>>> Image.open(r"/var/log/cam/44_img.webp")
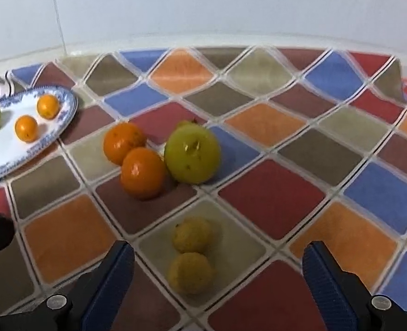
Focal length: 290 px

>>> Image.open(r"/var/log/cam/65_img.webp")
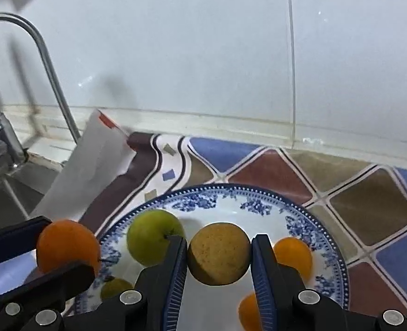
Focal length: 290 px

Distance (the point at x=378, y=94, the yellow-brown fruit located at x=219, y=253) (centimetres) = 20.2
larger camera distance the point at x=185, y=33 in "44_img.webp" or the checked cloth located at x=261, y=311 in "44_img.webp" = point at x=185, y=33 in "44_img.webp"
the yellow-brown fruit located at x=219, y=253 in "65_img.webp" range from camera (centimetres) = 11.2
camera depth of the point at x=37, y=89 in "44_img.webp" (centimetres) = 39.4
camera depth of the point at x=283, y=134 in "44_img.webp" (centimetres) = 29.2
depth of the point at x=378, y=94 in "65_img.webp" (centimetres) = 21.2
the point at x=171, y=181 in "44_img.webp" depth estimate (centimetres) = 24.8
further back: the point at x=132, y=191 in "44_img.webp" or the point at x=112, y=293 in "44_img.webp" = point at x=132, y=191 in "44_img.webp"
